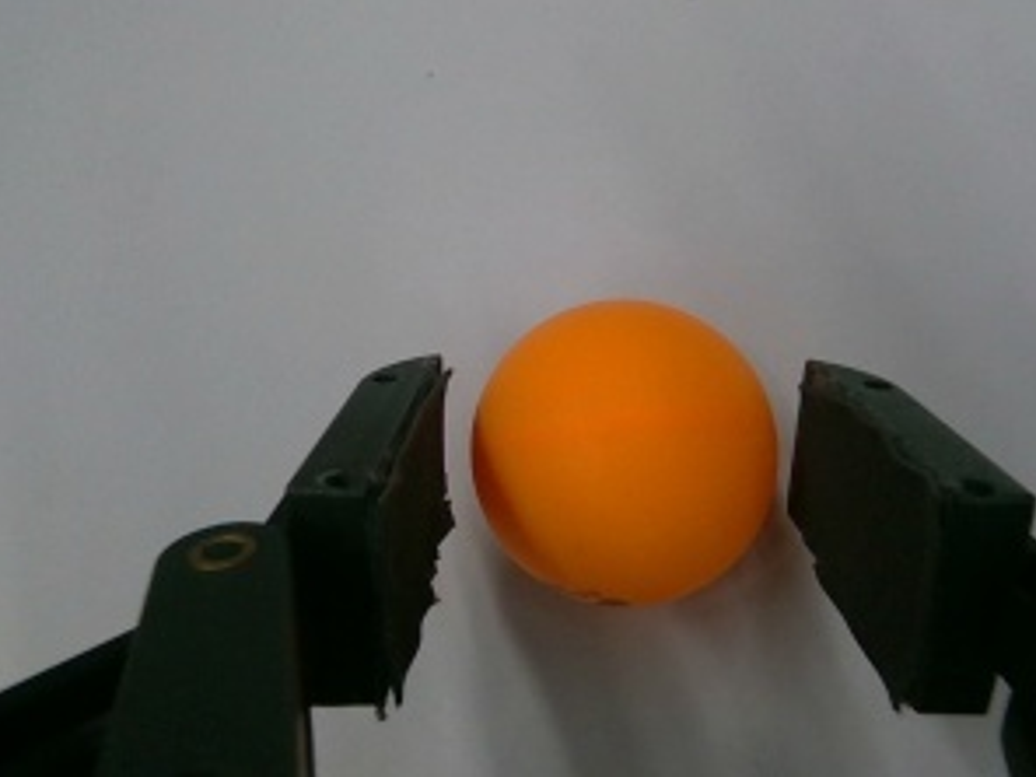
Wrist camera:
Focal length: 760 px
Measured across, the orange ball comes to 34 mm.
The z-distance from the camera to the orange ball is 79 mm.
